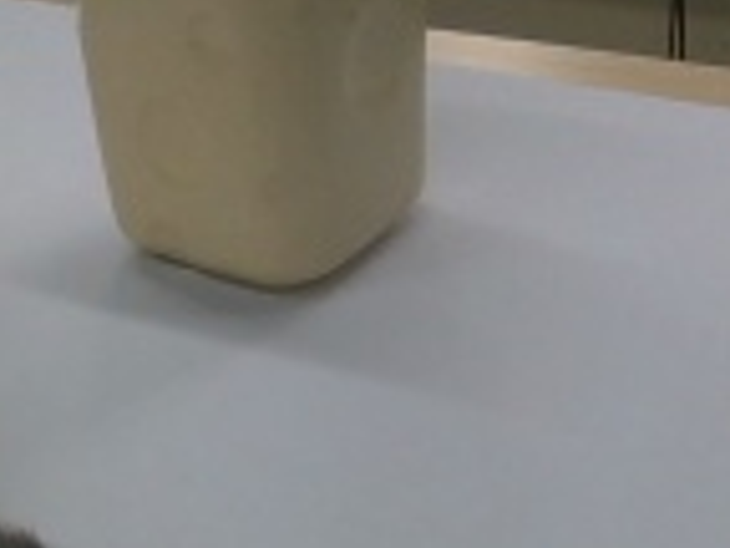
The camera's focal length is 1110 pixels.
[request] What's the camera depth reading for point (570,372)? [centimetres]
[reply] 28.5 cm
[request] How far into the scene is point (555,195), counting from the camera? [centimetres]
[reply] 37.3 cm
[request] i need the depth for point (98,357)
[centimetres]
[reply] 30.1 cm
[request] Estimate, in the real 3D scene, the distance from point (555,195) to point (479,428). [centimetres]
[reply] 12.9 cm
